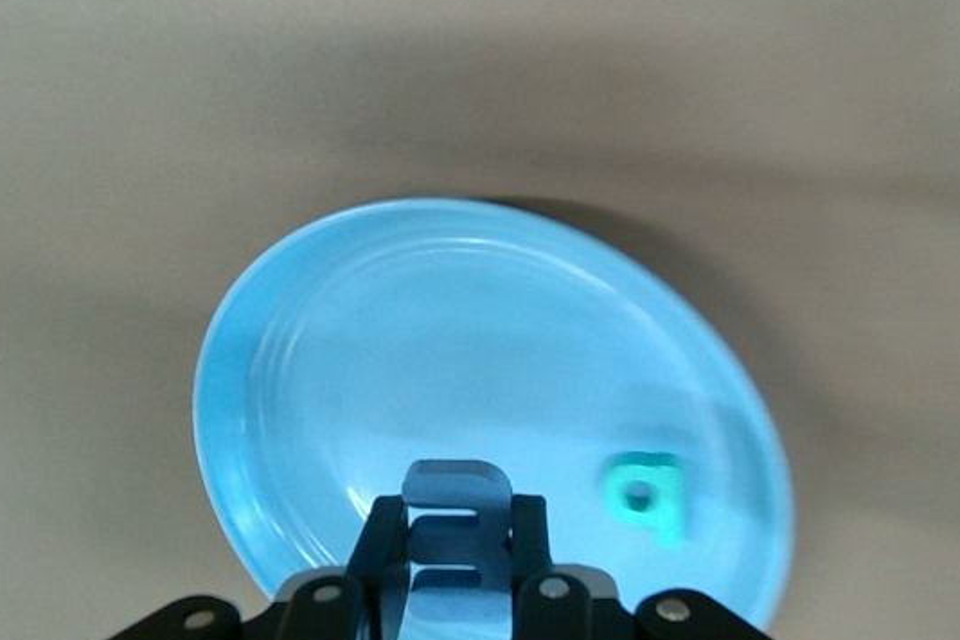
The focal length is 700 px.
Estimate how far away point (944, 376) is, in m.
0.192
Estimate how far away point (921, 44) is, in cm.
16.8
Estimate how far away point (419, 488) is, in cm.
14.5
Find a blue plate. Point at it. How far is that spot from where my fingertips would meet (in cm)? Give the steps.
Where the fingertips would meet: pixel (460, 535), depth ~ 16.4 cm
Blue plate: pixel (408, 331), depth ~ 22.9 cm
Ahead = object depth - fingertip depth = 22.9 - 16.4 = 6.5 cm
Right of the fingertips ~ -2.1 cm
Down from the fingertips ~ -4.3 cm
Straight-line distance = sqrt(ahead**2 + right**2 + down**2) = sqrt(6.5**2 + (-2.1)**2 + (-4.3)**2) = 8.1 cm
